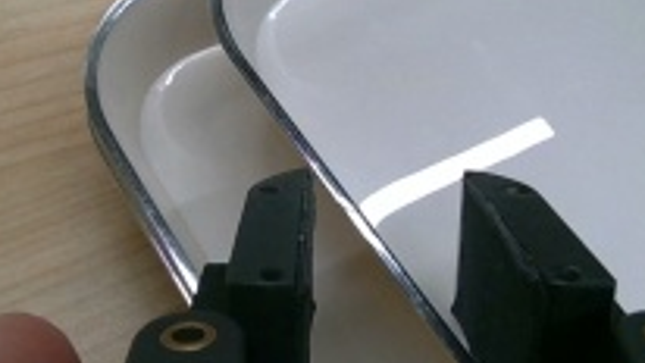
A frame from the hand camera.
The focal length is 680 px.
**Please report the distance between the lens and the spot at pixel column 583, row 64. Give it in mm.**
153 mm.

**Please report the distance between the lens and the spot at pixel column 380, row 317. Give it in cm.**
11.5 cm.

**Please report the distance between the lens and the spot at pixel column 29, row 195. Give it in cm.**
13.3 cm.

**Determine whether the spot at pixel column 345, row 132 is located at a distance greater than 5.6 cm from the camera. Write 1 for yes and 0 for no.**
1

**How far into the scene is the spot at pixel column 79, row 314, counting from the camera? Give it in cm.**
12.3 cm.

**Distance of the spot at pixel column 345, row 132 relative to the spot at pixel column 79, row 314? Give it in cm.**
6.0 cm.

